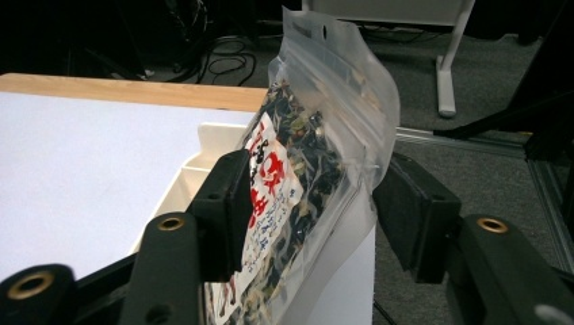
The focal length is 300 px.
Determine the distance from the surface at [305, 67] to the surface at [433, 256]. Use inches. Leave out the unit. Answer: 5.3
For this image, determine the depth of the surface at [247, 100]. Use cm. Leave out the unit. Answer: 49.1
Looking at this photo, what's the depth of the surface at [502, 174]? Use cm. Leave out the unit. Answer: 107.2
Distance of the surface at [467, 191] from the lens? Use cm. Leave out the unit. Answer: 103.5
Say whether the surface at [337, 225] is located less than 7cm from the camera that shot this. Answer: no
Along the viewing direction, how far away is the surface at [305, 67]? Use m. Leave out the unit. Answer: 0.178
